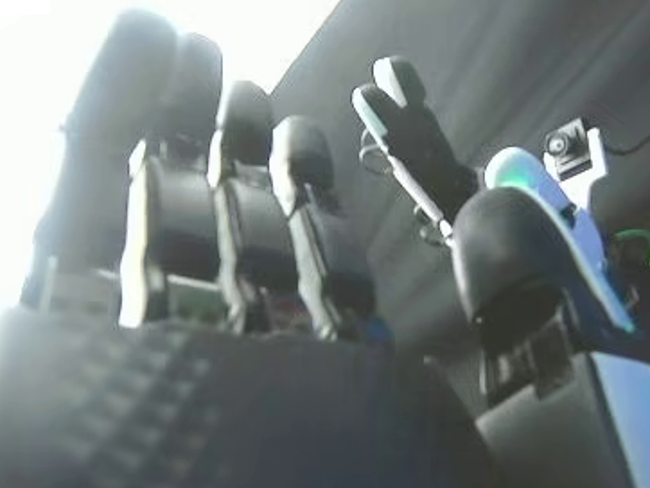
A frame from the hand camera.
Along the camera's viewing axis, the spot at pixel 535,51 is seventy-four centimetres out.
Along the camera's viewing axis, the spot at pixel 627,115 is seventy-one centimetres out.
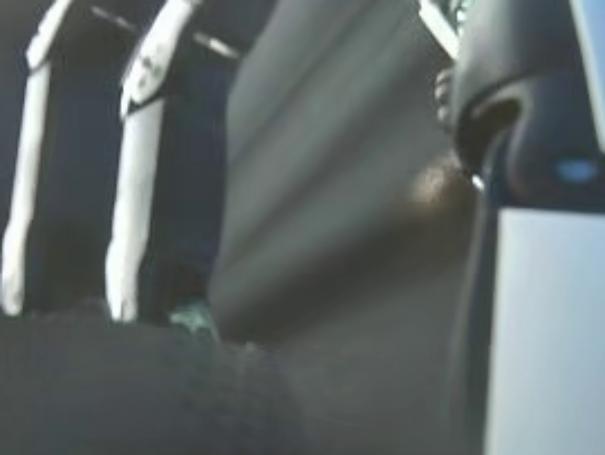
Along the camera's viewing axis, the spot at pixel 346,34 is eighty centimetres out.
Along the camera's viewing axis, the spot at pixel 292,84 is eighty-three centimetres out.
